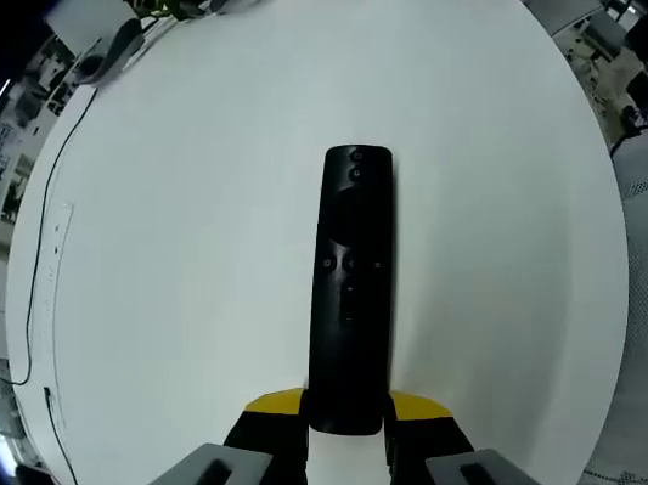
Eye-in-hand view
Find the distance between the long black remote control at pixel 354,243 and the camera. Approximately 11.1cm.
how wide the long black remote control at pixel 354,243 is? Close to 3.4cm.
